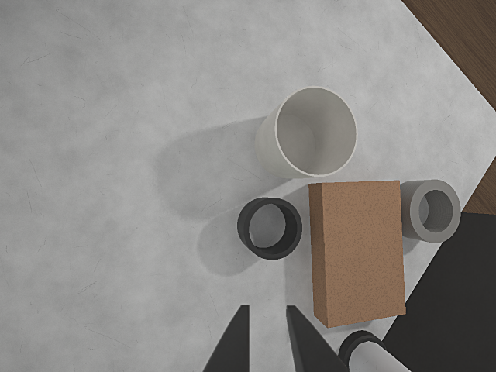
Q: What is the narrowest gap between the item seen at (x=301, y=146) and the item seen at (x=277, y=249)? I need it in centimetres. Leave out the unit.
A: 3
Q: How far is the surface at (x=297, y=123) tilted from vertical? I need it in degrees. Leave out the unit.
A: 90
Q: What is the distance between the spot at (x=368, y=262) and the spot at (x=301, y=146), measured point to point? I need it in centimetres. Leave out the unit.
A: 22
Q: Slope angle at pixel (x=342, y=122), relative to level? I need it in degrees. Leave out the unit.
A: 89
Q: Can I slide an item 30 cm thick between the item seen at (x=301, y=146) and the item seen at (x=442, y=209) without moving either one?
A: no
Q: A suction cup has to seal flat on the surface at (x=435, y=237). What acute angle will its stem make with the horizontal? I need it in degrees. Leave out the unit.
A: 90
